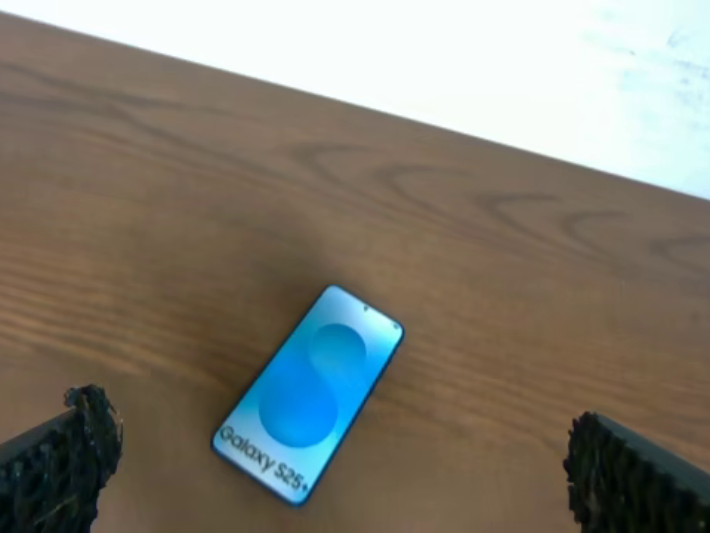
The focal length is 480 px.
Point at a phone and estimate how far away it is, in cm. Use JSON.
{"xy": [278, 436], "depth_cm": 32.0}
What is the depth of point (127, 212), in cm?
39.9
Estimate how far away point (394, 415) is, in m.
0.355
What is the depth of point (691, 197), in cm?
58.8
